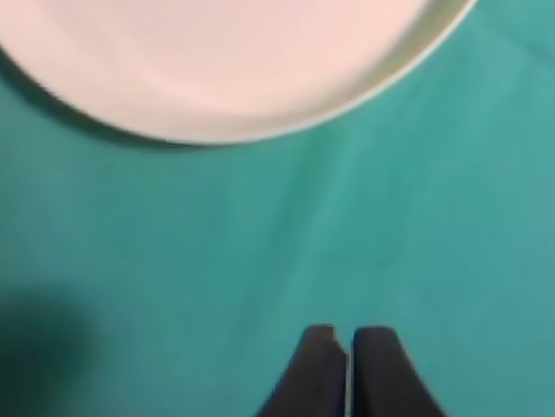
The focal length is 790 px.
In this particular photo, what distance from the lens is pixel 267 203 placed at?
0.261m

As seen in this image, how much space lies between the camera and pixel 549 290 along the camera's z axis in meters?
0.242

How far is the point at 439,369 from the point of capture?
0.249m

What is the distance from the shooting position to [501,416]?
0.245m

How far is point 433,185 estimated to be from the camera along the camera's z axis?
0.818ft

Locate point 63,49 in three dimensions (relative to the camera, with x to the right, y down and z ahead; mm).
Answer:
(-70, -53, 266)

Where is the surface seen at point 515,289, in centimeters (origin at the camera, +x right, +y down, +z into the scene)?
(7.4, 2.5, 24.4)

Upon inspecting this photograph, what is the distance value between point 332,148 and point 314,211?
0.070 feet

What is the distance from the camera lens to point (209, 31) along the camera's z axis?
0.261 meters

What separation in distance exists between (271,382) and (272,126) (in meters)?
0.081

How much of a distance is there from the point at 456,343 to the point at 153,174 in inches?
4.49

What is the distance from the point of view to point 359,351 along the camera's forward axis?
105mm

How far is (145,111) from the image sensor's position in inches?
10.14

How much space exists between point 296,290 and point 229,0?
0.098m

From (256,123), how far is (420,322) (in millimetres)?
82

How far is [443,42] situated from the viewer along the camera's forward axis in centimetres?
25.0

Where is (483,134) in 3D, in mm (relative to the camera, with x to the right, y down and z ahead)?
(66, -23, 246)

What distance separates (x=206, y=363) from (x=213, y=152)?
0.069 metres
